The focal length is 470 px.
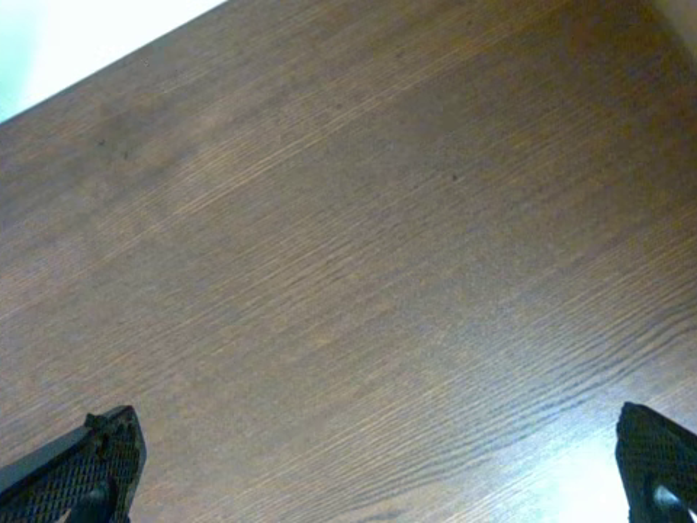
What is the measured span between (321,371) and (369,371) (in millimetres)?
36

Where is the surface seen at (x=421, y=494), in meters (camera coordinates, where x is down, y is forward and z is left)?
(0.168, 0.336, -0.053)

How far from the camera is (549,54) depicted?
37.2cm

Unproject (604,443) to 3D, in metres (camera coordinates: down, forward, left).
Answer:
(0.131, 0.330, -0.185)

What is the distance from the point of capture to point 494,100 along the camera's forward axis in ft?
1.215

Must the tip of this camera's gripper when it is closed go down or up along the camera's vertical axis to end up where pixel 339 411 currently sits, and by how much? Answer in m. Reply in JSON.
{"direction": "down", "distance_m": 0.076}

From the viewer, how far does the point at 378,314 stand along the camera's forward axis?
35.6cm

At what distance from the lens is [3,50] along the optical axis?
0.340 metres

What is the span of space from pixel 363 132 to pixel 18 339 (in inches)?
12.41

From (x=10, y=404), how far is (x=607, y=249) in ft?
1.545

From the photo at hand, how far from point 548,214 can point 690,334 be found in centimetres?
13.6

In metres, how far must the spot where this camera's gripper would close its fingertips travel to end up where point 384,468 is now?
0.273

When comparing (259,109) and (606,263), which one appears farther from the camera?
(259,109)

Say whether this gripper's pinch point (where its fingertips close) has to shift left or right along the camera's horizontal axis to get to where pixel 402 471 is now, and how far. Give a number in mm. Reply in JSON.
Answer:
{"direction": "right", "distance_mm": 36}

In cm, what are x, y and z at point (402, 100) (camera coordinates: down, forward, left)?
(-12.9, 37.6, -4.4)

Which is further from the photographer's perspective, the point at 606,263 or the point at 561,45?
the point at 561,45

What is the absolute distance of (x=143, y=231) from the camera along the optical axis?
0.379 meters

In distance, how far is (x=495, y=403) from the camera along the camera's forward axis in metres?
0.340

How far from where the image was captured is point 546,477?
0.331 m

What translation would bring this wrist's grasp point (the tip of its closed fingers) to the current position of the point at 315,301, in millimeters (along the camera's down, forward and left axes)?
(-4, 266, 28)

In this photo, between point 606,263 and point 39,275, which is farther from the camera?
point 39,275

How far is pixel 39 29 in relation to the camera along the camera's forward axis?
33.8 centimetres

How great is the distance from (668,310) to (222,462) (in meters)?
0.349

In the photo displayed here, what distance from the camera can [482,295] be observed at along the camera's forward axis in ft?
1.152

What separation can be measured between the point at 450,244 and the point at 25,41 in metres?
0.341
